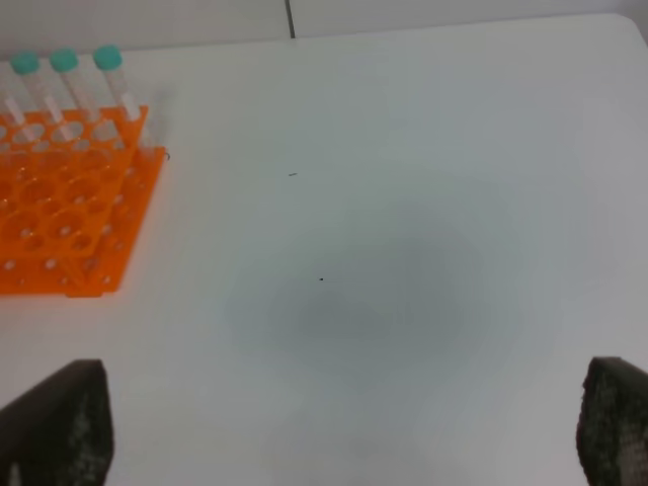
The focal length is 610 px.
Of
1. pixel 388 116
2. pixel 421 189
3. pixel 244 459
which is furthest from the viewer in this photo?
pixel 388 116

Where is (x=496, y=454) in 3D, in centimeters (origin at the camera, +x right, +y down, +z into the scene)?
(10.7, 12.7, 37.7)

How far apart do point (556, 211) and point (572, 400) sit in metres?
0.17

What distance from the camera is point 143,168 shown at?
0.55 metres

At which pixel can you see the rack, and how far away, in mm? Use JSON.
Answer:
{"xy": [61, 224], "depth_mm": 468}

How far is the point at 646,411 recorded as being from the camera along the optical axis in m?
0.10

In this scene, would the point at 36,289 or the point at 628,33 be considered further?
the point at 628,33

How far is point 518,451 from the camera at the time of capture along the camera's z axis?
0.38m

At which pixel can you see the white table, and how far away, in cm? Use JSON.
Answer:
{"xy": [405, 254], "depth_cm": 48.6}

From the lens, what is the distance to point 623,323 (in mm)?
429

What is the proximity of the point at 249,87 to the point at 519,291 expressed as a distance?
1.185 feet

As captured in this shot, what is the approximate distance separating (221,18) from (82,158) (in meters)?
0.26

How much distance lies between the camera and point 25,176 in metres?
0.52

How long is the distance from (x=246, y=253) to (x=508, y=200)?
223mm

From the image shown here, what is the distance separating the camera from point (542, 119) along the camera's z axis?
0.58 metres

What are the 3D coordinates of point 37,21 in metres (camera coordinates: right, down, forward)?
(-0.326, -0.258, 0.707)

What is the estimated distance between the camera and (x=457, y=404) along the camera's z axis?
0.40 m

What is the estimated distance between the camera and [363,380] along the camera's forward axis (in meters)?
0.42

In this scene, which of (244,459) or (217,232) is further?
(217,232)
